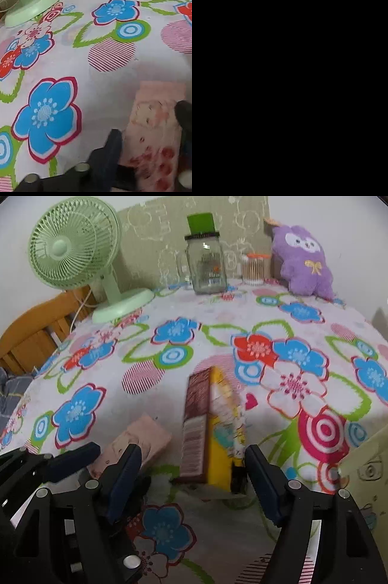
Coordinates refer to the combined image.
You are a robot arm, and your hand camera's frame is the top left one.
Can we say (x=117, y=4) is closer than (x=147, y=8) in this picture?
No

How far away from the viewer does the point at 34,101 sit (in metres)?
0.188

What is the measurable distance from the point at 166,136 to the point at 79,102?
8.7cm

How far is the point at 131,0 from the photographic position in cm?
25.3

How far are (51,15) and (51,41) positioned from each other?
0.322 feet

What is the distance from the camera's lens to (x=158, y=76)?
153mm

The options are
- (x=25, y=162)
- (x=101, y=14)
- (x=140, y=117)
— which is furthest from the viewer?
(x=101, y=14)

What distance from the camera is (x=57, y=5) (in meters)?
0.334

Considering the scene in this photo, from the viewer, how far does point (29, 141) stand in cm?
16.1

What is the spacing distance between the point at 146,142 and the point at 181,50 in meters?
0.107

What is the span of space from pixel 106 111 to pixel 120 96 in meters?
0.018

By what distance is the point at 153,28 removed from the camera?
195mm

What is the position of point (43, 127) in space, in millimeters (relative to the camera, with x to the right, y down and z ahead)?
(-51, 29, 164)

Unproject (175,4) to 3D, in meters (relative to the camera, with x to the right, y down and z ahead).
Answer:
(0.109, -0.137, 0.216)

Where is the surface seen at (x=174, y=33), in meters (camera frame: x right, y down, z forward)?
(0.086, -0.072, 0.179)

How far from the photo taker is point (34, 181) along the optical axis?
7.4 centimetres

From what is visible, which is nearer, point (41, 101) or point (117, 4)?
point (41, 101)

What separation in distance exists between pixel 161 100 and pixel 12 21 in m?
0.377

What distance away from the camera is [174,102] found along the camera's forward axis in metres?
0.120

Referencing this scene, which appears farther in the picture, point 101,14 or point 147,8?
point 101,14

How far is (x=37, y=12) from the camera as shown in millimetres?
338

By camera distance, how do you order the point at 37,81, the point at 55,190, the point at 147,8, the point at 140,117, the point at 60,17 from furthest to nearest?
the point at 60,17 → the point at 147,8 → the point at 37,81 → the point at 140,117 → the point at 55,190

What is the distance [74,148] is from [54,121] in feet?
0.116
